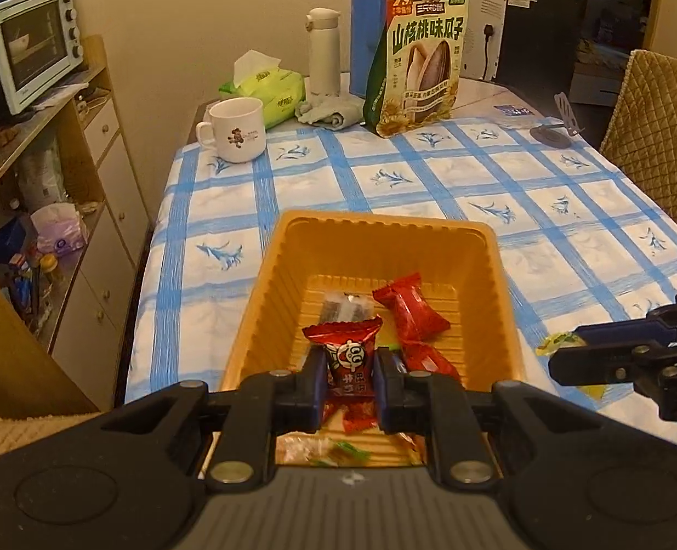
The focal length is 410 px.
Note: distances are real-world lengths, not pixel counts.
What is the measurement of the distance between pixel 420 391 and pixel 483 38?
1.262 meters

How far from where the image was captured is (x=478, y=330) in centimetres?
34.1

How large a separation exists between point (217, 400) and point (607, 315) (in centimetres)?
43.6

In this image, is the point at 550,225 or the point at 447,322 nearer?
the point at 447,322

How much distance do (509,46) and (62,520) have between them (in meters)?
1.254

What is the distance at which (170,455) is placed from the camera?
68 mm

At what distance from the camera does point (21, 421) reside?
60.2cm

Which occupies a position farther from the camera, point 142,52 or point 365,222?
point 142,52

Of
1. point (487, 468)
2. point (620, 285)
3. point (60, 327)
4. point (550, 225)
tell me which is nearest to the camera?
point (487, 468)

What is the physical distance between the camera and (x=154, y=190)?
56.39 inches

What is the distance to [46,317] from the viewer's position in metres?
0.747

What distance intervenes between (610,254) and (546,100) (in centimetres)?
86.5

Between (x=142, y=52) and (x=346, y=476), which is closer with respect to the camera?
(x=346, y=476)

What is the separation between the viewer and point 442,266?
40.9cm

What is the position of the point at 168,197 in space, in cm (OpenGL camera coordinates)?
(-24.5, 10.9, -54.6)

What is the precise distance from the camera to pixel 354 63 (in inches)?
28.52

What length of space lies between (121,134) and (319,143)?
98.7 cm

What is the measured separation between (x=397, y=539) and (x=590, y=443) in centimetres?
4.1

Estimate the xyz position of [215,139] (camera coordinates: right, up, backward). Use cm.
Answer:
(-18.9, 20.4, -57.8)

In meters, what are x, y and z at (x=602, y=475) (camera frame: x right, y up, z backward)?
(0.044, -0.035, -0.052)

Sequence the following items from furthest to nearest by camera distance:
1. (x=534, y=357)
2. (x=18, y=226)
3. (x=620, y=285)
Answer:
(x=18, y=226)
(x=620, y=285)
(x=534, y=357)

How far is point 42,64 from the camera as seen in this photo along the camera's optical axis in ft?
2.622

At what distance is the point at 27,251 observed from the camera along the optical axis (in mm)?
809
